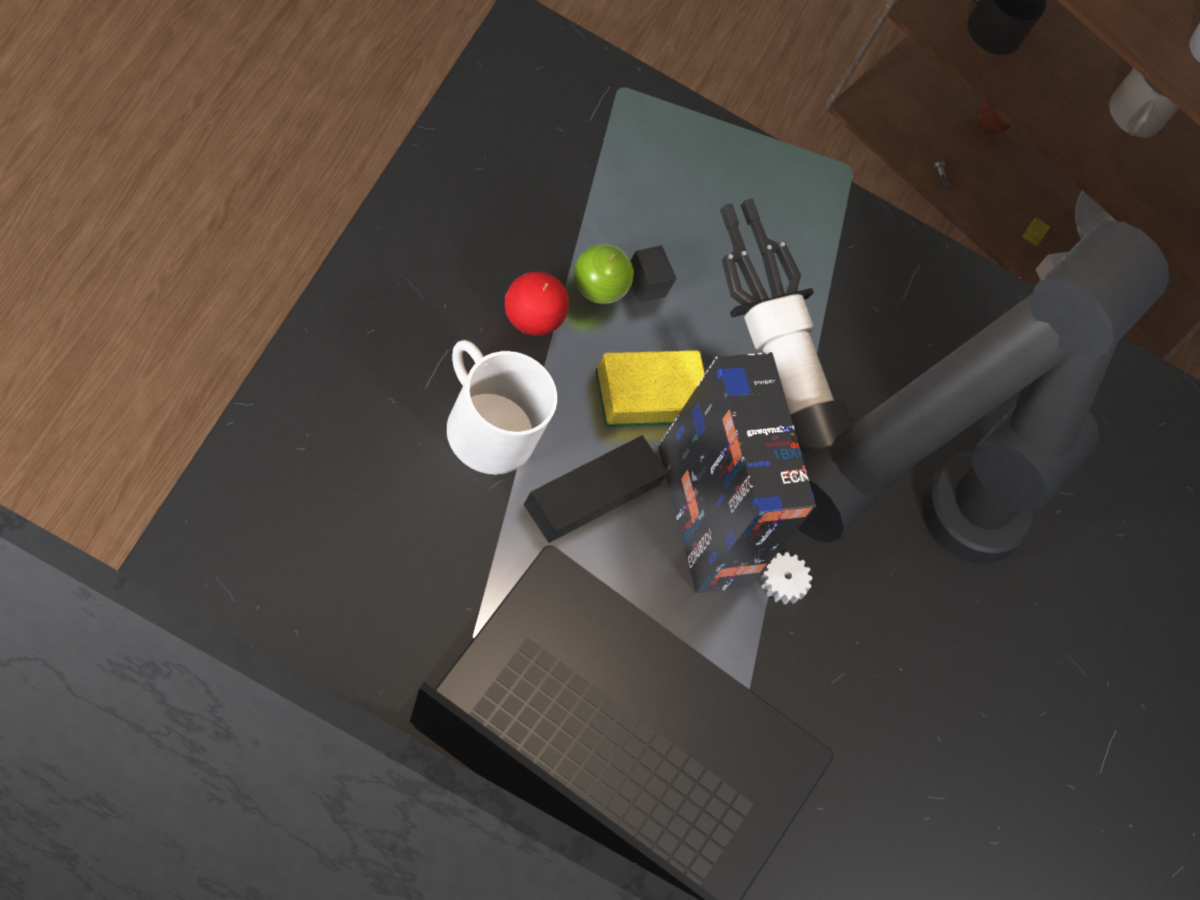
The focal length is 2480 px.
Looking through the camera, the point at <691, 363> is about 2.5 metres away.
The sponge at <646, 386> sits 2.5 metres from the camera.
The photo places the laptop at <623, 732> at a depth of 2.3 metres.
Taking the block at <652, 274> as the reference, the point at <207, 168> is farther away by 1.0 metres.
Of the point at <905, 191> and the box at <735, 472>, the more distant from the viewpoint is the point at <905, 191>.
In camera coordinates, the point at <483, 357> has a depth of 2.4 metres.
